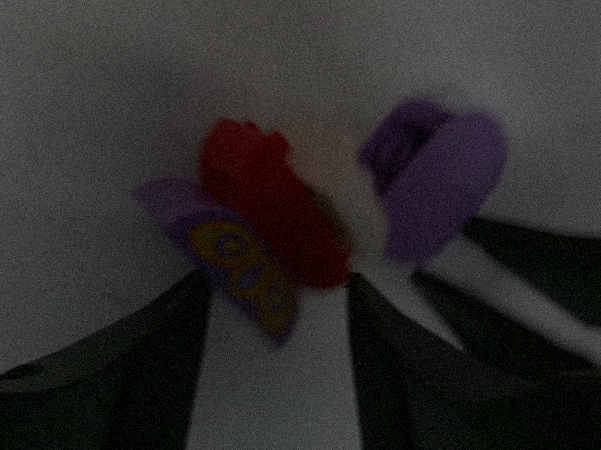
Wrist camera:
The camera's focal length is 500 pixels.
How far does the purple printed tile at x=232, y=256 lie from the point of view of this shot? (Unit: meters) 0.137 metres
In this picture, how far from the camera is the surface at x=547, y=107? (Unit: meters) 0.225 metres
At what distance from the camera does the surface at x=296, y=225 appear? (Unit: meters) 0.143 metres
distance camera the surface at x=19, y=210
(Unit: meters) 0.148 metres
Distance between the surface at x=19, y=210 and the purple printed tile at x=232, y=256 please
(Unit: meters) 0.068 metres
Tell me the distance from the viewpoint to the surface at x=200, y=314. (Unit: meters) 0.136 metres
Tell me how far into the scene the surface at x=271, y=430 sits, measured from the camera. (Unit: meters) 0.225 metres
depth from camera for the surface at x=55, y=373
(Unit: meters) 0.072 metres
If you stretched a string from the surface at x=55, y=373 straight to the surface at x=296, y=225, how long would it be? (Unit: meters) 0.082 metres
